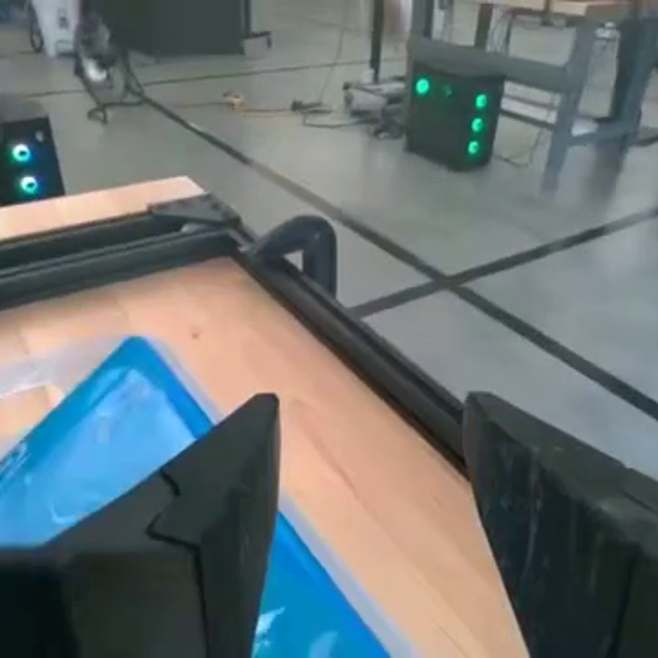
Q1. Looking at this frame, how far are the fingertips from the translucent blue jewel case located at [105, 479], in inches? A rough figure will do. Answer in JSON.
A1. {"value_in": 5}

